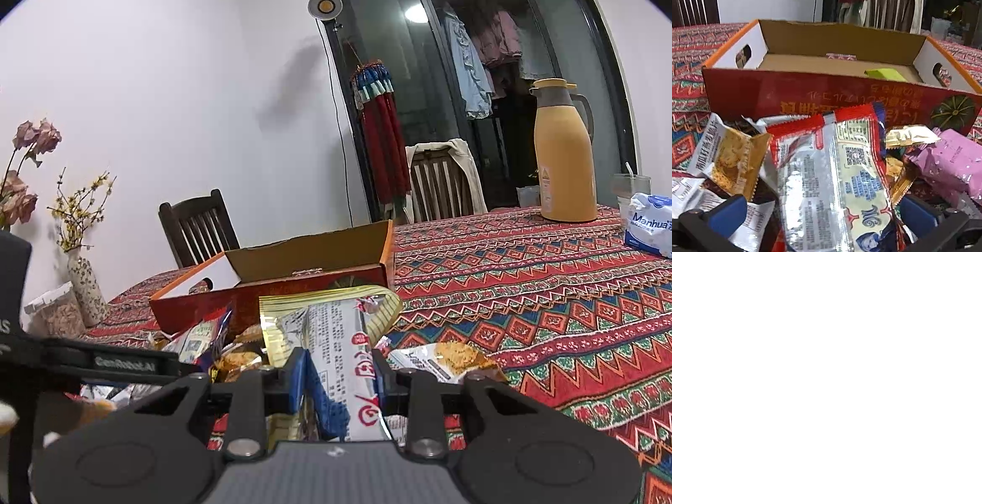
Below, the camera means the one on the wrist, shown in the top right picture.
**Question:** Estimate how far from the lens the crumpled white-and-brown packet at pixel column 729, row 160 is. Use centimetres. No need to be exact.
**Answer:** 20 cm

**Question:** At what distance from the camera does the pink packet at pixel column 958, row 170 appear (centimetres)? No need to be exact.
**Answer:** 19 cm

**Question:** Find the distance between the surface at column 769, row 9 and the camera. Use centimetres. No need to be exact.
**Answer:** 174 cm

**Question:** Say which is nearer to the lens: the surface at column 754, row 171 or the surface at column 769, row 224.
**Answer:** The surface at column 769, row 224

